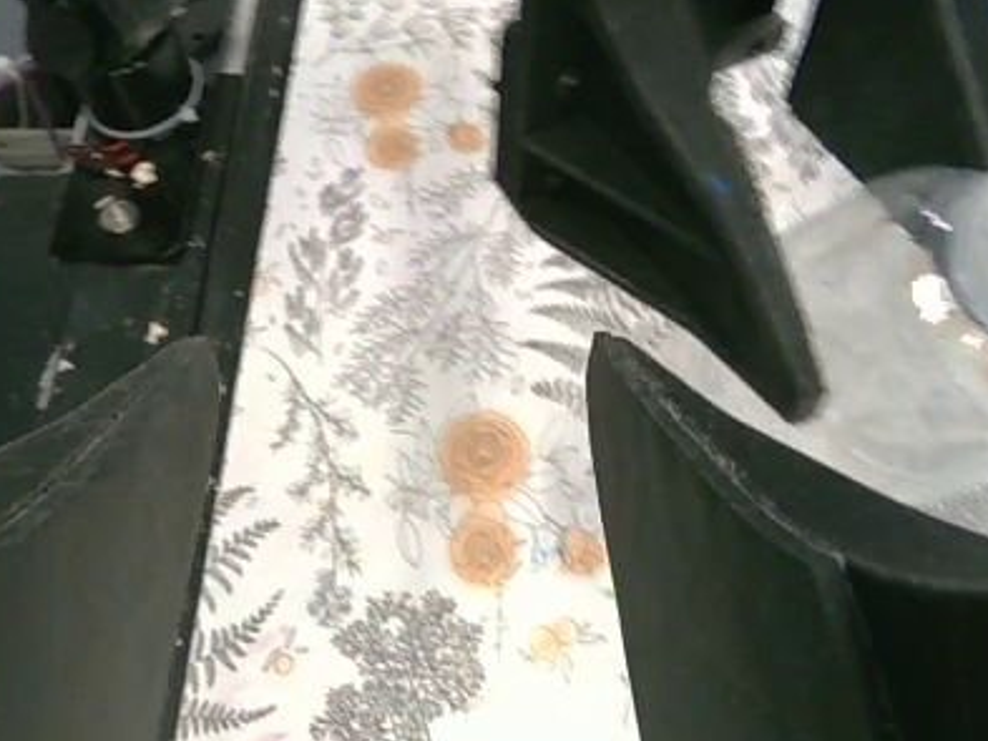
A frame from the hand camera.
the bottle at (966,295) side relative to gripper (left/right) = right
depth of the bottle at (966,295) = 16.0 cm
